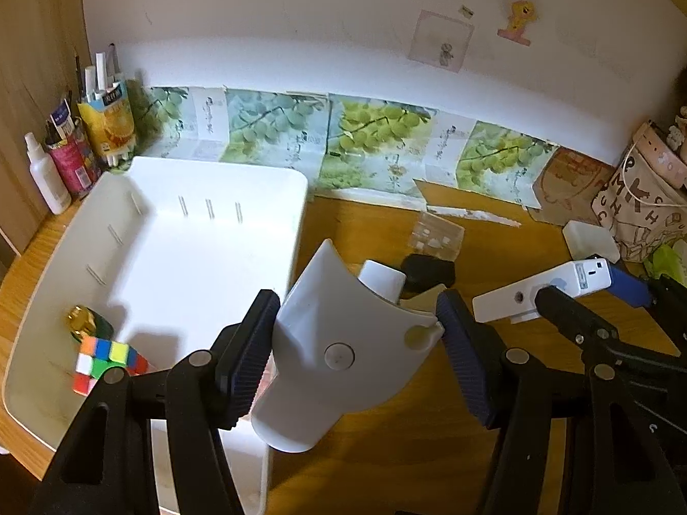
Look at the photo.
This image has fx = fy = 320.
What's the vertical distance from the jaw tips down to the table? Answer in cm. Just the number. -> 17.2
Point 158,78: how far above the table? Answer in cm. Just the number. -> 11.0
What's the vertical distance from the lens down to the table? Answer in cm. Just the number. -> 29.1
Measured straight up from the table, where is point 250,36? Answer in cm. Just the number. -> 17.4
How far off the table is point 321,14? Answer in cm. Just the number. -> 21.0
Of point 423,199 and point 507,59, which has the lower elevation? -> point 423,199
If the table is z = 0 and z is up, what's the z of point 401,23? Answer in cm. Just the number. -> 21.3
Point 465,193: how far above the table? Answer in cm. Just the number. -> 0.0
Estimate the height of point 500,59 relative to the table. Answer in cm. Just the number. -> 20.2
